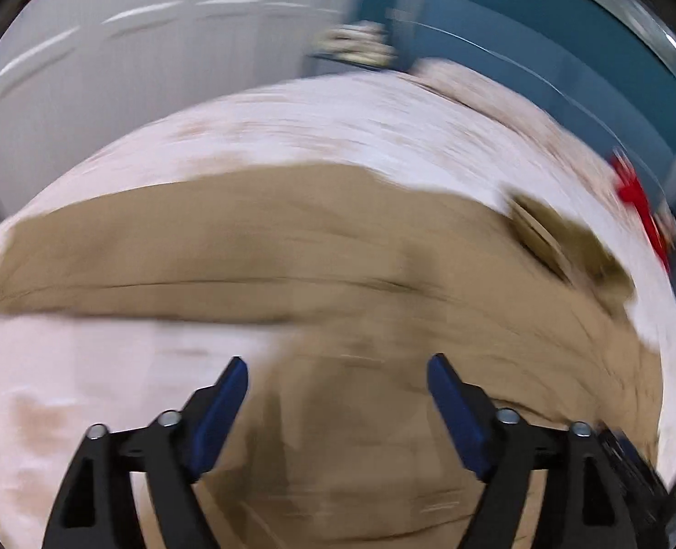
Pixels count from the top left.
Tell me how far it is between the pale patterned bedspread at (291, 117) and the surface at (304, 254). Use inches. Round it.
Answer: Just about 13 inches.
How far apart, point to point, are the surface at (307, 56) and the coat at (291, 236)? Use inches. Round it.
Answer: That's roughly 66 inches.
Could you estimate how far the surface at (235, 129) is from the camera? Use inches. Round it.
Answer: It's roughly 14 inches from the lens.
Estimate the distance that separates the surface at (184, 83) and the surface at (280, 220). Use inches. Round it.
Answer: Approximately 43 inches.
distance from camera to the pale patterned bedspread at (291, 117)? Use inches. Round it.
Answer: 17 inches from the camera.
How far would I have to move to get from the surface at (480, 268) to the surface at (490, 245) in a straight line? Use inches. Round it.
Answer: 2 inches
